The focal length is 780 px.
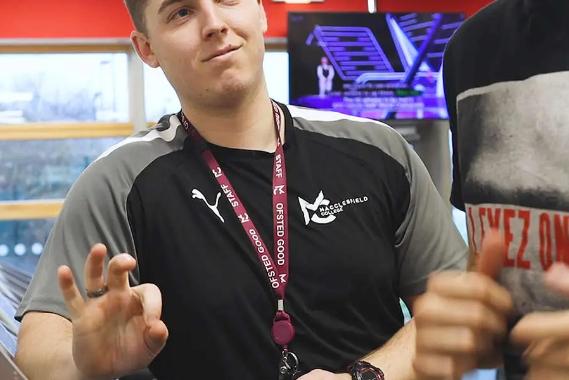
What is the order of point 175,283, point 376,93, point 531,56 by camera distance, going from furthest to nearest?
point 376,93
point 175,283
point 531,56

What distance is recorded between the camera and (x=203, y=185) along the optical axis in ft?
5.46

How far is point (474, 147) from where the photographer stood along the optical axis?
111cm

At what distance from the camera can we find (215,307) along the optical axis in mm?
1551

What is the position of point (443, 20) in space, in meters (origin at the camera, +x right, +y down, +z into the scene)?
(1.29, -1.37, 6.25)

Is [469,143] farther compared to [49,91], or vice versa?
[49,91]

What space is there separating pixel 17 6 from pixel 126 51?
90 centimetres

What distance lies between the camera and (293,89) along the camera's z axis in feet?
20.0

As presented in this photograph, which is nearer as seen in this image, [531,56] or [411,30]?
[531,56]

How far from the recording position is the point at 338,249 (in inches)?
64.1

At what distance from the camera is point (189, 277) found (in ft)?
5.15

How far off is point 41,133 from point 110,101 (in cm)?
60

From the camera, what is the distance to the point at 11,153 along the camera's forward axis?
6241mm

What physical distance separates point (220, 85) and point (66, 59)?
16.6ft

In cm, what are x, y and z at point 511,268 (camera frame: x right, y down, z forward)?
(30, 10, 101)

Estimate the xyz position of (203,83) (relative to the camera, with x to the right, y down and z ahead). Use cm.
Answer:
(-17, -23, 167)

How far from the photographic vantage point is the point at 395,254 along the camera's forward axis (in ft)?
5.62

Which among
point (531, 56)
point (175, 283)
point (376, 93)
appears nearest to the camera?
point (531, 56)

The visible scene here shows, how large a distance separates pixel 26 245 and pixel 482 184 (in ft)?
18.8

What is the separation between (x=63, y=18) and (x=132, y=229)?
4.92 m

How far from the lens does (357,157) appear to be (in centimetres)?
175

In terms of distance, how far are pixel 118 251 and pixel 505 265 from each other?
33.1 inches

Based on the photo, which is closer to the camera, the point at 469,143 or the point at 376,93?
the point at 469,143
